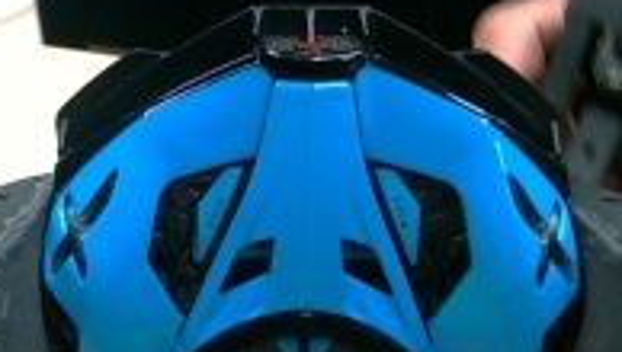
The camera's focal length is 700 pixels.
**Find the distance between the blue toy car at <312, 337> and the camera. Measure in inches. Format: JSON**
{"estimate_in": 3.2}

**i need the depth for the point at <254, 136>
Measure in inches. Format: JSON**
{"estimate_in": 3.2}

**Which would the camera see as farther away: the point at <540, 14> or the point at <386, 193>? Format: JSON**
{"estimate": "point at <540, 14>"}

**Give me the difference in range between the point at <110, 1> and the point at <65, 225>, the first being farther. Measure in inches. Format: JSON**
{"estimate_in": 38.4}

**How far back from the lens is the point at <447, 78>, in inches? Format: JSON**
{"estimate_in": 3.3}

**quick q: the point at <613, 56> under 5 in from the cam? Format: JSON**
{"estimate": false}

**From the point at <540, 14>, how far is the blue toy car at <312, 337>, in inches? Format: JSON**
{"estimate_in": 6.1}

